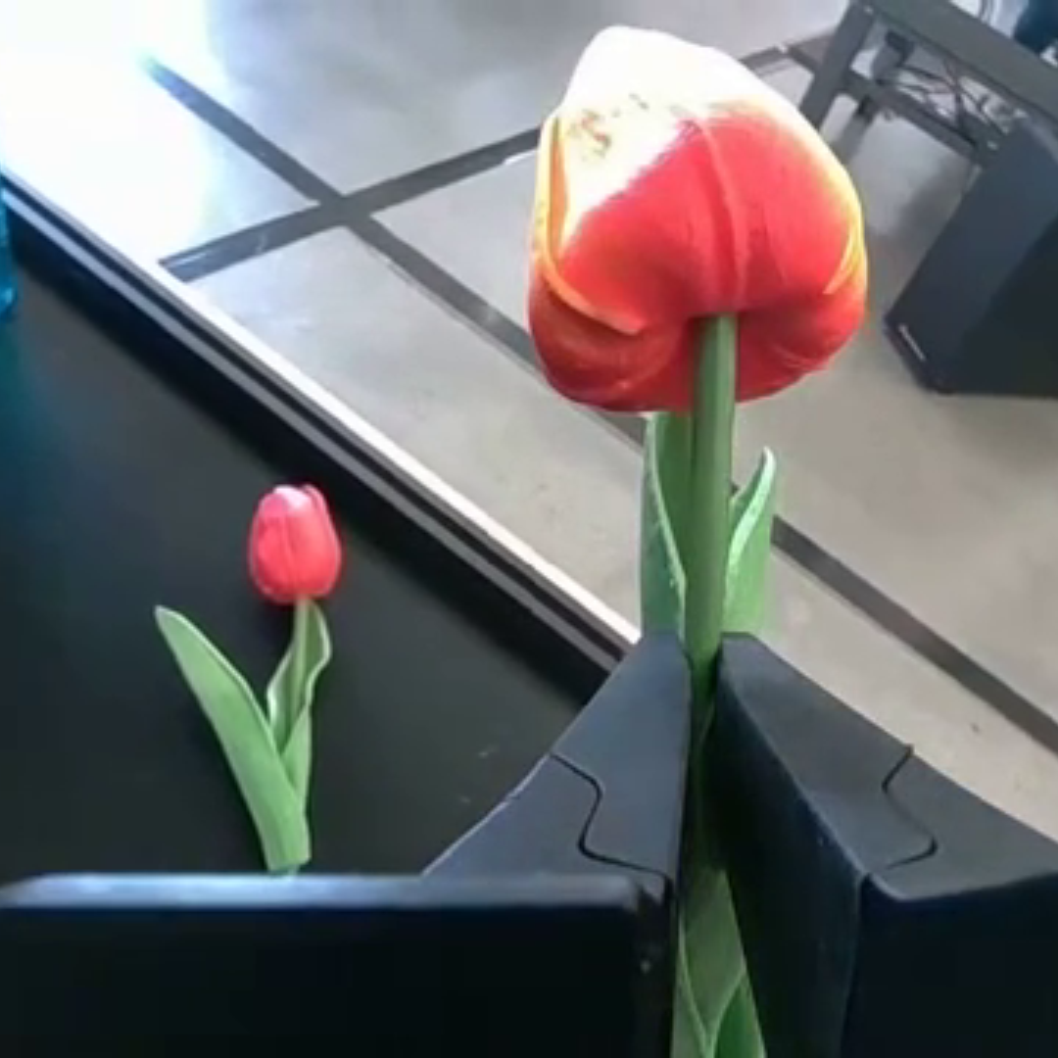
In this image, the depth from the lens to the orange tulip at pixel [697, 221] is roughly 9.3 cm.
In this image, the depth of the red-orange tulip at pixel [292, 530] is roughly 36.1 cm.
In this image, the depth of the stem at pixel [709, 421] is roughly 10.2 cm.
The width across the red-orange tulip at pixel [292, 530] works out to 3.3 cm.
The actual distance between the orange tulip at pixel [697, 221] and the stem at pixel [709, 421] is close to 2.1 cm.
